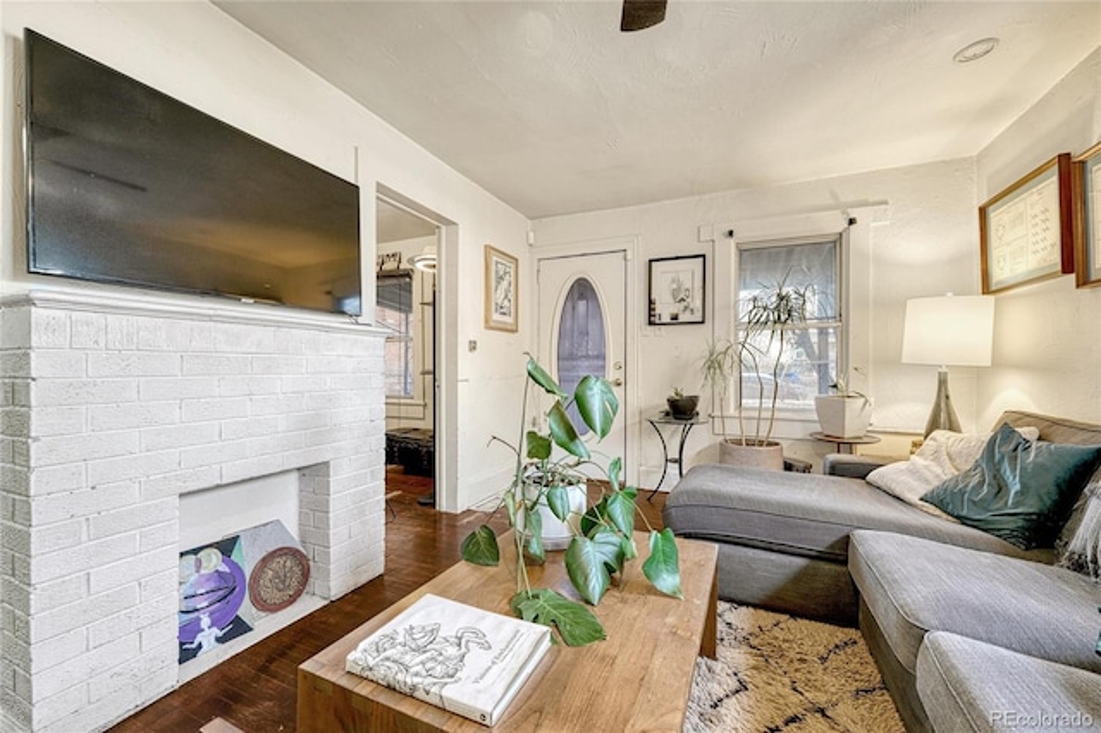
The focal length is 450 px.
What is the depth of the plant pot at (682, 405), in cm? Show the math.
Edge pixels: (666, 402), (699, 402)
True span ≈ 23.9 cm
Span in pixels = 699 - 666 = 33 px
Depth = focal length × true span / span in pixels = 450 × 23.9 / 33 = 325.9 cm
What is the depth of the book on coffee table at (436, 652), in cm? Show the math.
Edge pixels: (345, 670), (550, 631)
True span ≈ 39.0 cm
Span in pixels = √((550 - 345)² + (670 - 631)²) = 209 px
Depth = focal length × true span / span in pixels = 450 × 39.0 / 209 = 84.0 cm
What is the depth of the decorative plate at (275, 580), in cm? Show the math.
Edge pixels: (279, 547), (279, 611)
True span ≈ 26.3 cm
Span in pixels = 611 - 547 = 64 px
Depth = focal length × true span / span in pixels = 450 × 26.3 / 64 = 184.9 cm
